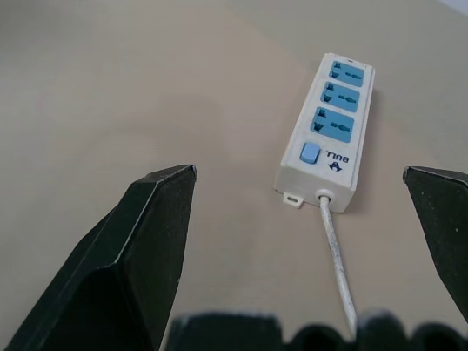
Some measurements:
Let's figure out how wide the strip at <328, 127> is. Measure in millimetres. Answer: Maybe 54 millimetres.
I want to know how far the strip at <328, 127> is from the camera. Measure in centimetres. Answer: Approximately 27.0 centimetres.
